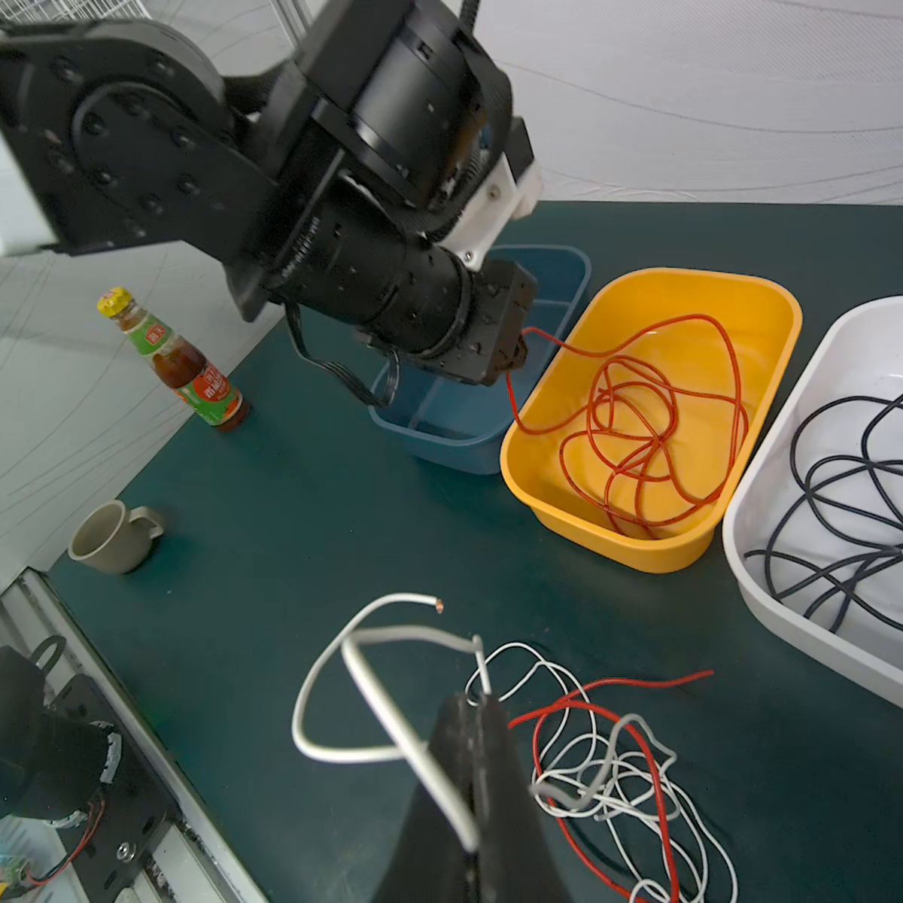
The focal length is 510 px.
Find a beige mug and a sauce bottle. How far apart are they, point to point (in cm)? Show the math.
Beige mug: pixel (111, 543), depth ~ 52.5 cm
Sauce bottle: pixel (182, 368), depth ~ 57.8 cm
Offset across the image ~ 18.3 cm
Depth offset = 57.8 - 52.5 = 5.3 cm
Distance = sqrt(offset across the image**2 + depth offset**2) = sqrt(18.3**2 + 5.3**2) = 19.1 cm
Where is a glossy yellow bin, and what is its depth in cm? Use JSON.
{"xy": [758, 311], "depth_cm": 43.0}
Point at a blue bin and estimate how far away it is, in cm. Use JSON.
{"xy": [448, 418], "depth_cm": 53.2}
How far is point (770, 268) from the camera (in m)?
0.513
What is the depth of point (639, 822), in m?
0.291
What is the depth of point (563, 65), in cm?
59.2
